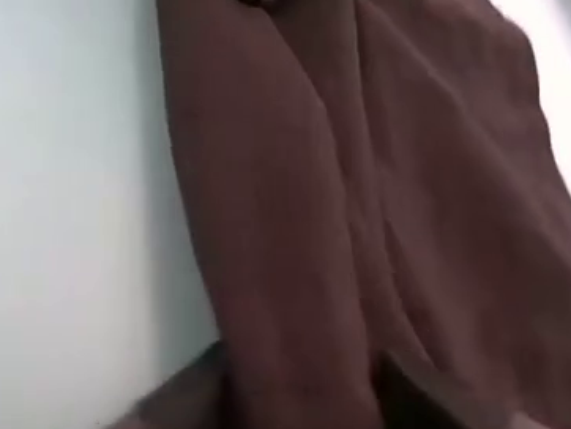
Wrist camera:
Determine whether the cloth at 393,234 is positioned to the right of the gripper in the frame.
Yes
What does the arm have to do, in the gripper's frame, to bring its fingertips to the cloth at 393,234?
Right by 2.5 cm / up by 2.1 cm / forward by 3.1 cm
